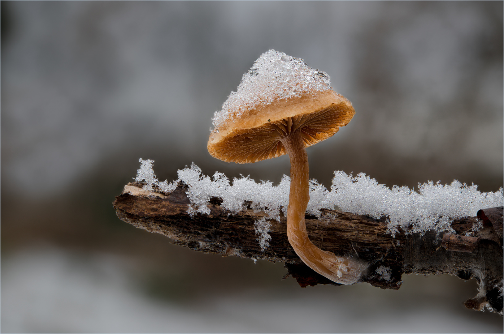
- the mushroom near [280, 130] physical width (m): 0.019
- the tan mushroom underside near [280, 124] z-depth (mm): 42
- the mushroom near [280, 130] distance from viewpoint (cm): 4.4
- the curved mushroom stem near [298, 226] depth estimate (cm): 4.4
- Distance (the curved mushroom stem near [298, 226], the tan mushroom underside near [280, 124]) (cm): 1.4
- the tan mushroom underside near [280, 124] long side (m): 0.020
